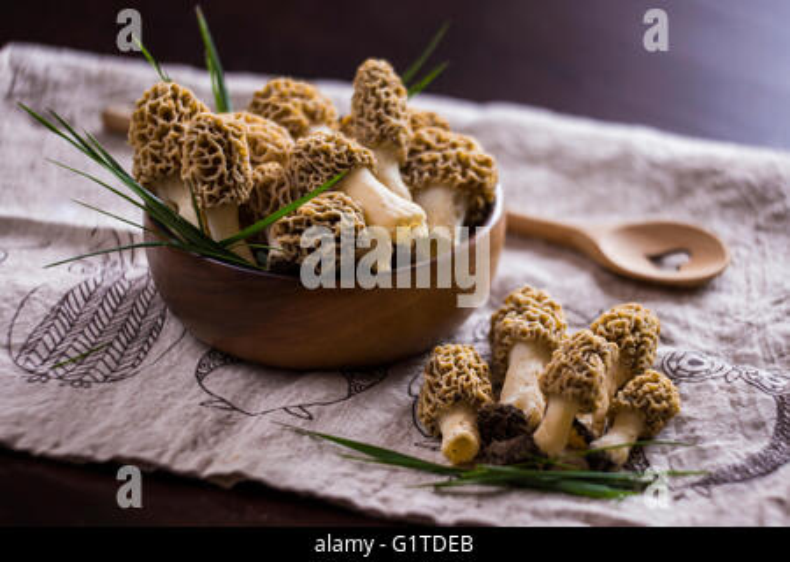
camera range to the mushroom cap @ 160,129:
21in
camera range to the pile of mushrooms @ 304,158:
21in
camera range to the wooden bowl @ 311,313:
21in
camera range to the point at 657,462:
20in
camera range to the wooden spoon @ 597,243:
26in
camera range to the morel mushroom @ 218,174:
20in
